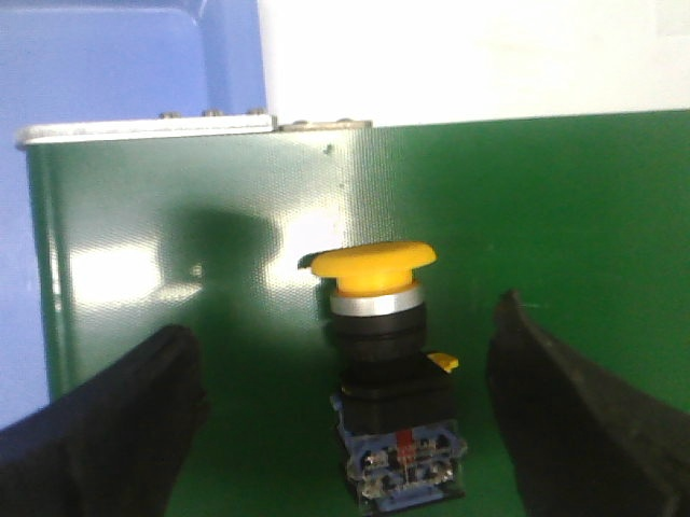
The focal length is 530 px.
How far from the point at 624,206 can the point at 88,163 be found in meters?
0.191

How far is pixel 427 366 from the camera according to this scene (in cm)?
16.1

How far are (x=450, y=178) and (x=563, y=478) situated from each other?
4.87 inches

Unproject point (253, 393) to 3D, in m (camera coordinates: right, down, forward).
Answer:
(-0.031, 0.053, 0.176)

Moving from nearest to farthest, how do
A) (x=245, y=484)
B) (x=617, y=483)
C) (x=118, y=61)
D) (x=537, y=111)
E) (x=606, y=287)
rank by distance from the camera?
(x=617, y=483), (x=245, y=484), (x=606, y=287), (x=118, y=61), (x=537, y=111)

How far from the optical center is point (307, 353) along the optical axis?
0.180m

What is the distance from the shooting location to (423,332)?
0.539ft

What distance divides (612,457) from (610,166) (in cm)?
15.8

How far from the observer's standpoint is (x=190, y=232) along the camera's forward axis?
0.173 meters

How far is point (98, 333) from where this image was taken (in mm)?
168

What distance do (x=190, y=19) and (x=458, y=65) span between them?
5.07 inches

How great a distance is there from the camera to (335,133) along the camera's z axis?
7.23 inches

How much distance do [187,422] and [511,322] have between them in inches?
2.52

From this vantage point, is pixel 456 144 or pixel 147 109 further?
pixel 147 109

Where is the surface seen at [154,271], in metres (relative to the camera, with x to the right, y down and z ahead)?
(-0.062, 0.012, 0.171)

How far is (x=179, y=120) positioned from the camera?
0.173m

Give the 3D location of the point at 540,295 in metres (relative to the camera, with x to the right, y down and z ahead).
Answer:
(0.072, 0.023, 0.197)

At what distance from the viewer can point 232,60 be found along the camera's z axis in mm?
235

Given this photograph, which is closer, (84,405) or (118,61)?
(84,405)

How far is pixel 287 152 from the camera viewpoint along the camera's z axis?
18.0 cm

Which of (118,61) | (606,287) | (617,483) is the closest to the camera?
(617,483)

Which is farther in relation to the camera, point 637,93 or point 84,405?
point 637,93

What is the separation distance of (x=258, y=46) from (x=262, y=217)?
0.306 ft
